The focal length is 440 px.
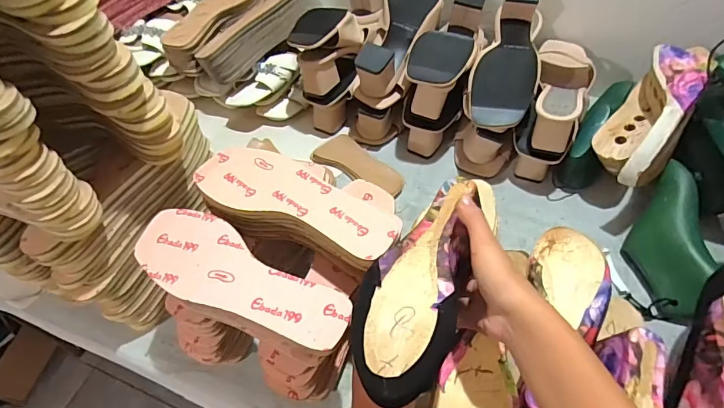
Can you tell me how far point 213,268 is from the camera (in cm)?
42.4

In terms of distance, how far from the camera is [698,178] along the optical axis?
580mm

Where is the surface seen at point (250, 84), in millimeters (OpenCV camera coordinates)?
(-201, -216, 796)

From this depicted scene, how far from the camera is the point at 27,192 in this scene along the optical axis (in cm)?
39.0

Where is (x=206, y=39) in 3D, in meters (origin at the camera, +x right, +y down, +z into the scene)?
(-0.276, -0.293, 0.786)

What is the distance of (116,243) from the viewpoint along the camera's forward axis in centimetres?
50.1

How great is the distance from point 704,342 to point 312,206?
16.01 inches

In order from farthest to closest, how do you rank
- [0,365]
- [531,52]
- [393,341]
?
[0,365] → [531,52] → [393,341]

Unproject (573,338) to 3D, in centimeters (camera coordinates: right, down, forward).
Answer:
(14.5, 9.2, 30.4)

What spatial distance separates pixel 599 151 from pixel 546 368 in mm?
403

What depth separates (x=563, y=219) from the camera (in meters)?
0.66

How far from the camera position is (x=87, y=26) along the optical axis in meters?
0.36

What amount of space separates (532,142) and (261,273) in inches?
17.03

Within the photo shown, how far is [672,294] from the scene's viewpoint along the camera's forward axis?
542 mm

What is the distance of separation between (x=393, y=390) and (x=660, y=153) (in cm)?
45.8

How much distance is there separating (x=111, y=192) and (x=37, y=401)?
4.019 feet

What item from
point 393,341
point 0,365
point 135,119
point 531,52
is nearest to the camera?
point 393,341

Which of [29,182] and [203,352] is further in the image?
[203,352]

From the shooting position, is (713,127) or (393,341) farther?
(713,127)

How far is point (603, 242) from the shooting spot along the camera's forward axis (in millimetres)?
624

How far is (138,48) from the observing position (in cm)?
81.2

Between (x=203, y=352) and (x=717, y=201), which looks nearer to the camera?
(x=203, y=352)

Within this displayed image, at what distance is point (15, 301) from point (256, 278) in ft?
1.43
